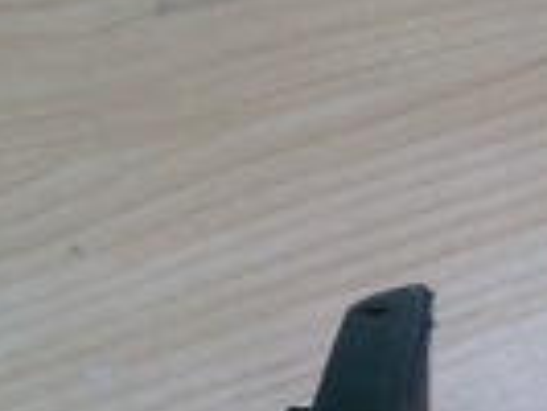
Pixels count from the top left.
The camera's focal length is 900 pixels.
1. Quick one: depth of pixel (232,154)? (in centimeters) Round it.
Roughly 20 cm from the viewpoint.
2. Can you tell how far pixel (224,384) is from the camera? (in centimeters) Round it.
The camera is 15 cm from pixel (224,384).
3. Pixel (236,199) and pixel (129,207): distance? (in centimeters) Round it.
About 2 cm apart.
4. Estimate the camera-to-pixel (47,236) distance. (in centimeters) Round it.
About 18 cm.
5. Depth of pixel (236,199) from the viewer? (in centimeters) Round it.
Close to 19 cm.
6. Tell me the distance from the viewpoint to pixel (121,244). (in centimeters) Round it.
It's about 18 cm away.
